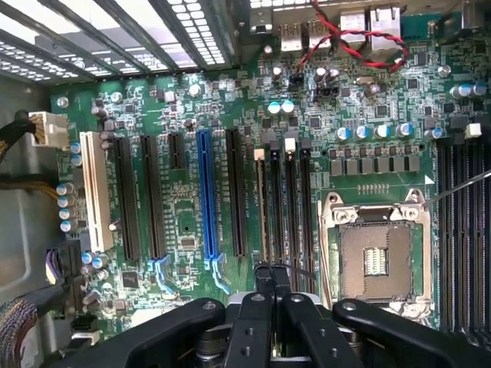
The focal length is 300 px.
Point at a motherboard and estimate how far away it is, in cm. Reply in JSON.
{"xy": [209, 175], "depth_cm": 20.8}
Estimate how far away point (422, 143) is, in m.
0.206
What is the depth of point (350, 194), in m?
0.212
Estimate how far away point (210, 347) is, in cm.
9.6
